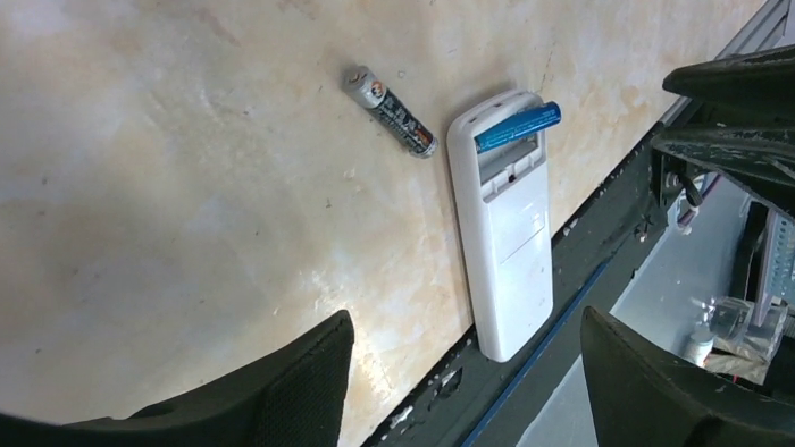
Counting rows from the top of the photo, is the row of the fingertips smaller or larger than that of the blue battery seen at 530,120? larger
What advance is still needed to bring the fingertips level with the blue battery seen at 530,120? 9.6 cm
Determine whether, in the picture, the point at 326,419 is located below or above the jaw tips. below
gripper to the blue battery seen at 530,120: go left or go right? right
